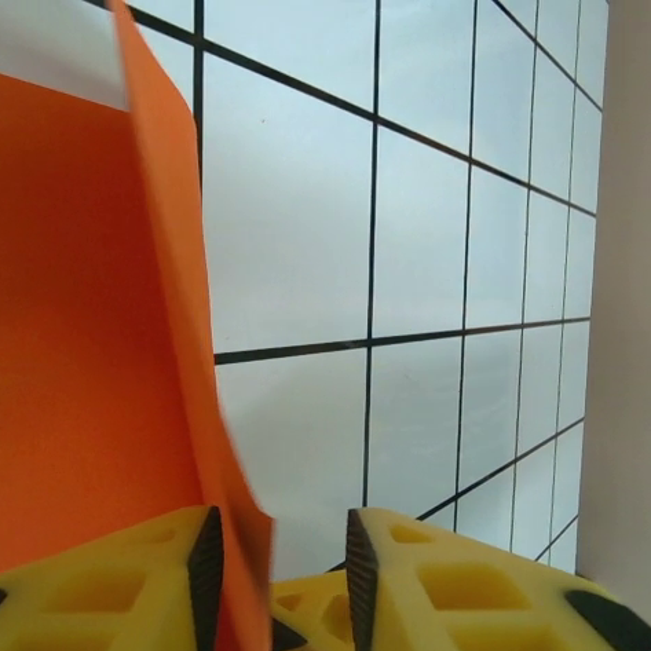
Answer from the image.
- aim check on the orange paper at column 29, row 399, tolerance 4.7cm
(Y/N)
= N.
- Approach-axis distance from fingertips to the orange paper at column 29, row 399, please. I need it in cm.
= 4.6
